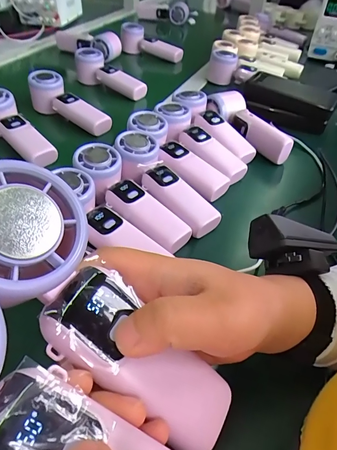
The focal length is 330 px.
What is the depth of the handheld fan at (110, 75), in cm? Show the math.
Edge pixels: (75, 62), (147, 86)
True span ≈ 15.5 cm
Apparent span = √((147 - 75)² + (86 - 62)²) = 76 px
Depth = focal length · true span / apparent span = 330 · 15.5 / 76 = 67.3 cm
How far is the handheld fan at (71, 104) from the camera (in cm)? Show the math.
Edge pixels: (29, 72), (101, 134)
True span ≈ 16.2 cm
Apparent span = √((101 - 29)² + (134 - 72)²) = 95 px
Depth = focal length · true span / apparent span = 330 · 16.2 / 95 = 56.3 cm
